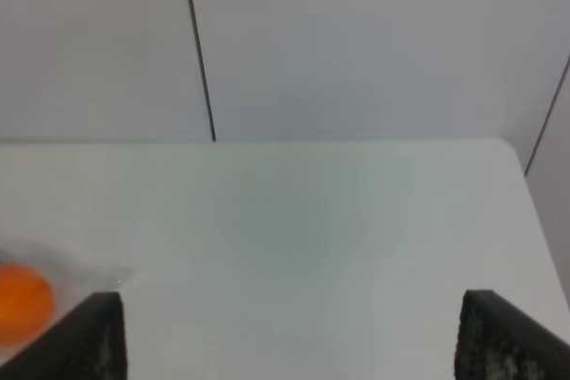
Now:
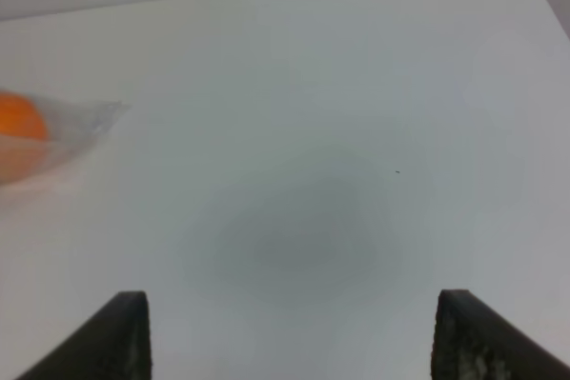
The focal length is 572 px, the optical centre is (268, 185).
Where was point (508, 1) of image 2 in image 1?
[492, 204]
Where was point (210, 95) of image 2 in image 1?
[209, 272]
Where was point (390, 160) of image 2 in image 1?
[372, 377]
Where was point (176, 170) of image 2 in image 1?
[171, 358]
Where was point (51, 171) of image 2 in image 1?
hidden
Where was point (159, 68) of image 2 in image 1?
[163, 231]
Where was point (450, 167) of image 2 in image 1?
out of view
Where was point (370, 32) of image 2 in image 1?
[363, 220]
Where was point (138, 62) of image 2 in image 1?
[143, 221]
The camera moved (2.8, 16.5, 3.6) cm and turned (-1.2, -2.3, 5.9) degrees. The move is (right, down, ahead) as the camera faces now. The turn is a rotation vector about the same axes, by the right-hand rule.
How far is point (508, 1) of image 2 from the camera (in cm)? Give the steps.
Match in image 1: (492, 204)
Lens distortion: small
With the camera's turn undone = (492, 204) rotated by (1.2, 2.3, -5.9) degrees = (519, 168)
Disparity in y = 168 − 1 = 167 px
Pixels from centre = 168 − 185 = -17 px
Depth = (focal length × move down − pixels from centre × move ahead) ÷ disparity = (572 × 16.5 − (-17) × 3.6) ÷ 167 = (9438 − (-61.2)) ÷ 167 = 9499.2 ÷ 167 = 56.9 cm
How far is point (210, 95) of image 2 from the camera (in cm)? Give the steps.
Match in image 1: (209, 272)
Lens distortion: small
With the camera's turn undone = (209, 272) rotated by (1.2, 2.3, -5.9) degrees = (241, 264)
Disparity in y = 264 − 95 = 169 px
Pixels from centre = 264 − 185 = 79 px
Depth = (focal length × move down − pixels from centre × move ahead) ÷ disparity = (572 × 16.5 − 79 × 3.6) ÷ 169 = (9438 − 284.4) ÷ 169 = 9153.6 ÷ 169 = 54.2 cm
